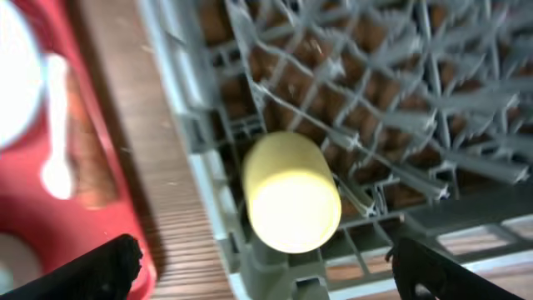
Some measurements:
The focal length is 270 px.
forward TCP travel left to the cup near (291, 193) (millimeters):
63
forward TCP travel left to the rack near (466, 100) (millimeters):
179
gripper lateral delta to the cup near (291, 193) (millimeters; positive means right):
+16
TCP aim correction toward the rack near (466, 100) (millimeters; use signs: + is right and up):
(+191, +8)
